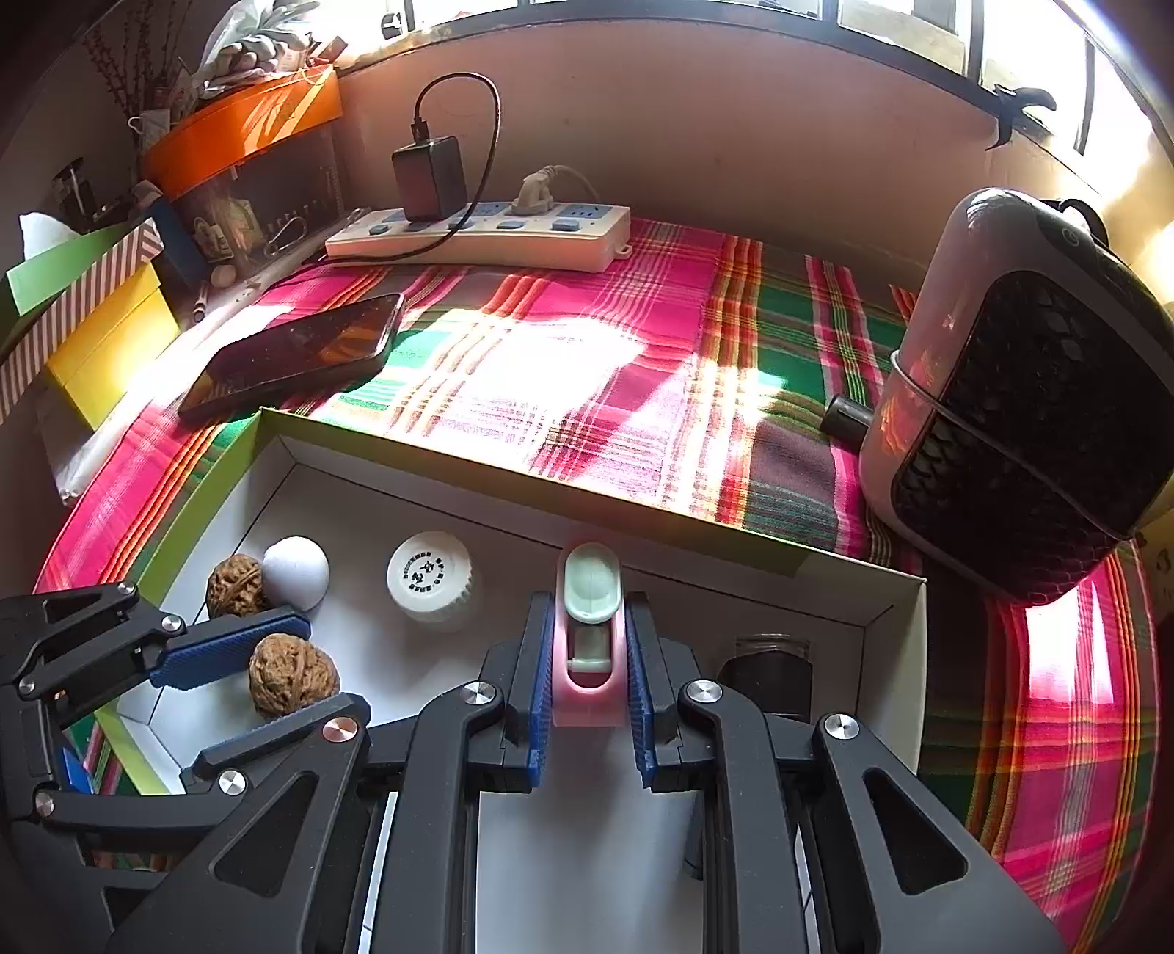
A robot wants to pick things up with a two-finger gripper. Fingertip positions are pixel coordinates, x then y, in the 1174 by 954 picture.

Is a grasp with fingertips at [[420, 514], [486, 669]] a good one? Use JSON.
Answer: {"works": false, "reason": "blocked"}

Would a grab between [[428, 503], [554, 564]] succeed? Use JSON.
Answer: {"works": false, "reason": "slips"}

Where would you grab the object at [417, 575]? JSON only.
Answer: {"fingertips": [[372, 589], [522, 595]]}

